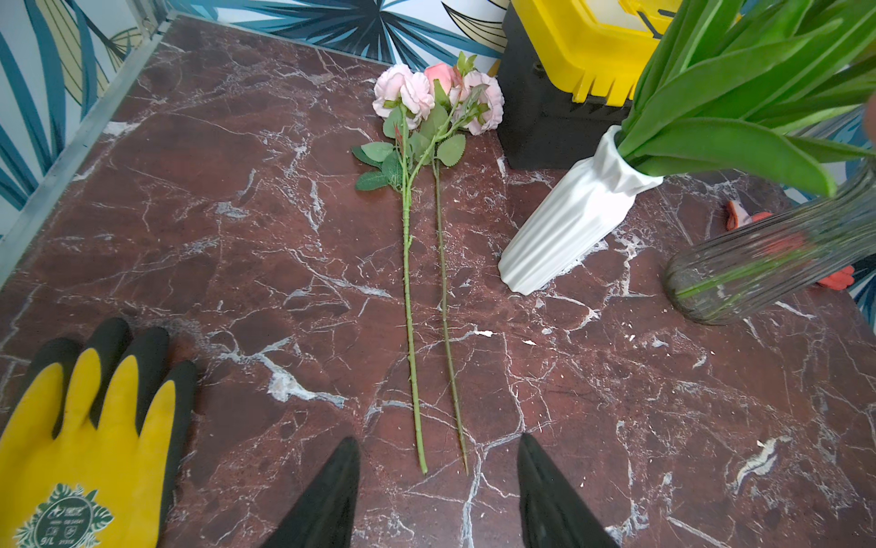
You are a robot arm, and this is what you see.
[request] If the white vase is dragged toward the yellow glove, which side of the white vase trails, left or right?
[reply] Right.
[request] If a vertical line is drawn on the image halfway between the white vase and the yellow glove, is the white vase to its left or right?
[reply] Right.
